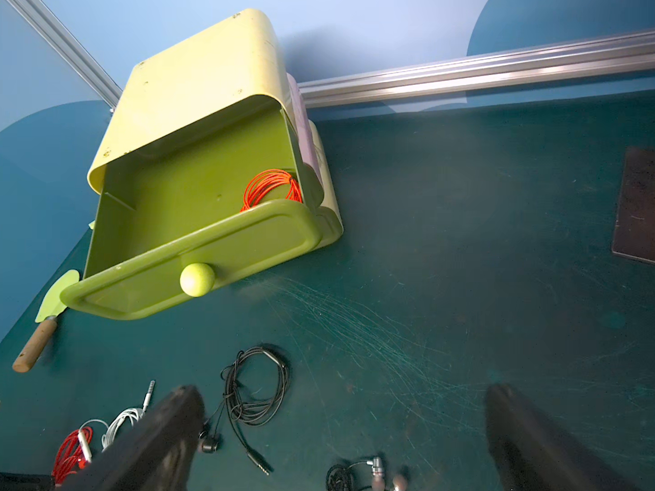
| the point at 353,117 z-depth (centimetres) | 58.2 |
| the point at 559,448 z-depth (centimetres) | 6.9 |
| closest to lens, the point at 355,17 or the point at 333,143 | point at 355,17 |
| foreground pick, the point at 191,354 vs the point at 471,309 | point at 471,309 |
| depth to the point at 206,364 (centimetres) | 40.2 |
